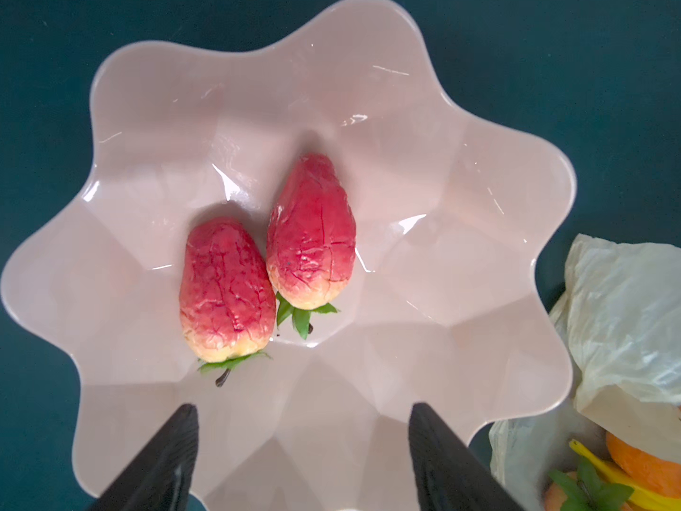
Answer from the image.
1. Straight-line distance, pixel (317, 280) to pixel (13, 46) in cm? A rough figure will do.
approx. 20 centimetres
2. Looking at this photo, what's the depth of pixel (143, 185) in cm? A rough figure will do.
approx. 14 centimetres
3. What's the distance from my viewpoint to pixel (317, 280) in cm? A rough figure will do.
approx. 15 centimetres
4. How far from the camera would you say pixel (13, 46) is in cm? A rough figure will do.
approx. 15 centimetres
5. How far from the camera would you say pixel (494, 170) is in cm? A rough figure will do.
approx. 16 centimetres
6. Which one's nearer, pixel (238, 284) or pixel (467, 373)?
pixel (238, 284)
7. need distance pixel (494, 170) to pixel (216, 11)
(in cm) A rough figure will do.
approx. 16 centimetres
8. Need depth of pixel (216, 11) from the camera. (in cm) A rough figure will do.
approx. 16 centimetres
